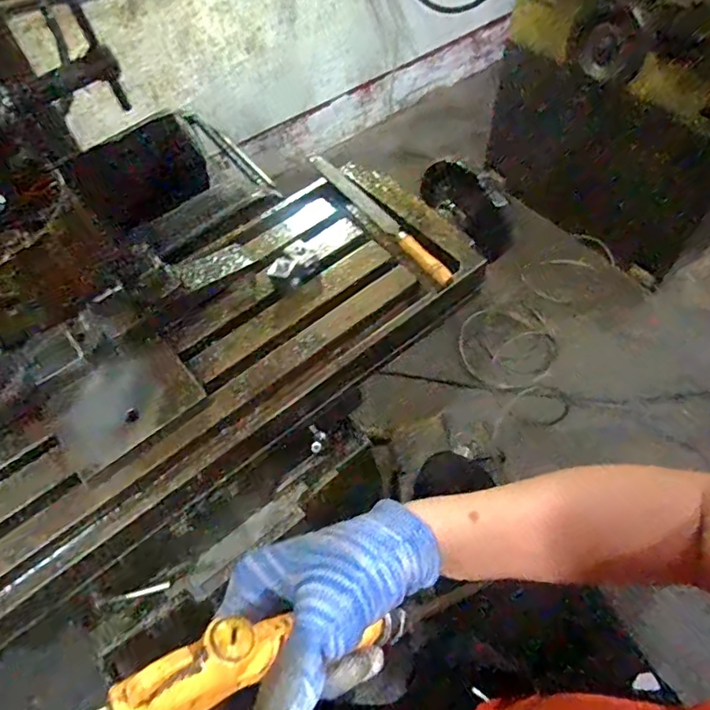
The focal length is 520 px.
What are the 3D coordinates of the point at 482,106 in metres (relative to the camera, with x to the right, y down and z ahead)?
(0.565, -1.100, 2.321)

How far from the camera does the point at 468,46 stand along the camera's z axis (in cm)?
218.0

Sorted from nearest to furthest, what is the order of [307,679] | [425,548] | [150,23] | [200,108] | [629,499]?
[307,679], [425,548], [629,499], [150,23], [200,108]

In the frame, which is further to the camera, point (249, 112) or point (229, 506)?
point (249, 112)

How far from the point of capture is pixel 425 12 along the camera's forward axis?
1.811m

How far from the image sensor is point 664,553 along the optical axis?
30.4 centimetres

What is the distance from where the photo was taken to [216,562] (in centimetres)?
58.9

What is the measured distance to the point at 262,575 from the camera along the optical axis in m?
0.247

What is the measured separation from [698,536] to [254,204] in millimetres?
555

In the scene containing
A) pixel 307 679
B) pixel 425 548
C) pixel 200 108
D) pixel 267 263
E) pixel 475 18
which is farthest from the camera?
pixel 475 18

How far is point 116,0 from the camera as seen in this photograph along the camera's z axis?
1329 mm

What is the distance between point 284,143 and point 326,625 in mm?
1928

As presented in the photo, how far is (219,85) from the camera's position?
1.610 metres

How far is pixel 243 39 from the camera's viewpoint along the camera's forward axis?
5.211ft

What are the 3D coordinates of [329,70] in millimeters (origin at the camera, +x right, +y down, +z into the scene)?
(-91, -1008, 1857)

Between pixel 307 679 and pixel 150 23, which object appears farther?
pixel 150 23

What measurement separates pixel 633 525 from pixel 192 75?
5.461 ft

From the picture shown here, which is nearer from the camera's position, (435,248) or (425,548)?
(425,548)

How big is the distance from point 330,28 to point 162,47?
58.9cm

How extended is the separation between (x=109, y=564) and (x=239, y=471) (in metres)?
0.159

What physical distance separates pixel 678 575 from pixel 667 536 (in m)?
0.021

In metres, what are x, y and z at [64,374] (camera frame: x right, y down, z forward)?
(-0.277, 0.018, 0.499)

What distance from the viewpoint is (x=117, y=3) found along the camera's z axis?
1335 mm
